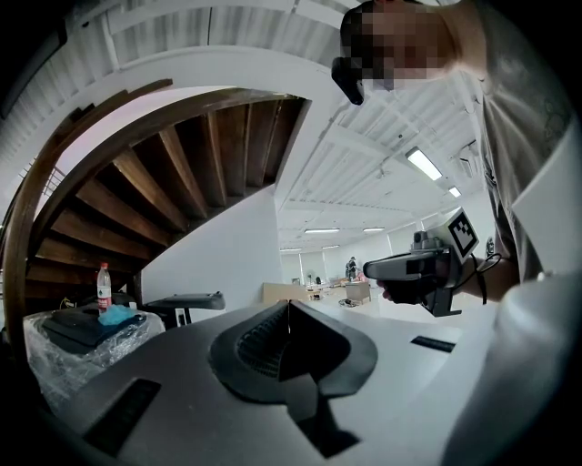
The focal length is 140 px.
The surface at x=378, y=214 or the surface at x=282, y=207, which one's closer? Tell me briefly.
Answer: The closer one is the surface at x=282, y=207.
distance the surface at x=412, y=202 and the surface at x=258, y=287
Tell me briefly.
Answer: It's about 15.6 ft.
How far is the surface at x=258, y=287 from me, looking through this camera? Tell me briefly.
Answer: I'd estimate 5.0 ft.
